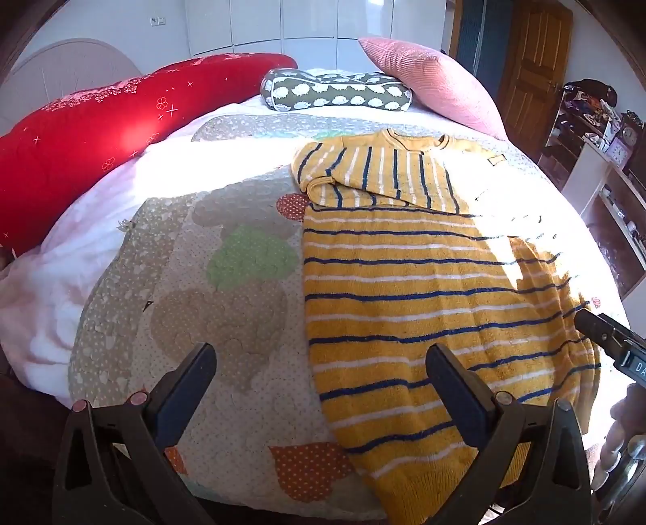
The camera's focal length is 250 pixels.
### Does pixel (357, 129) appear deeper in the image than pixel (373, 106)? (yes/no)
no

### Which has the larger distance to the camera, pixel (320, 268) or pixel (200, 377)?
pixel (320, 268)

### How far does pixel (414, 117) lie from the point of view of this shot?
55.8 cm

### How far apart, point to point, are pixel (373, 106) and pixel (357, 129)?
21.9 cm

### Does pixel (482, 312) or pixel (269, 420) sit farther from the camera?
pixel (482, 312)

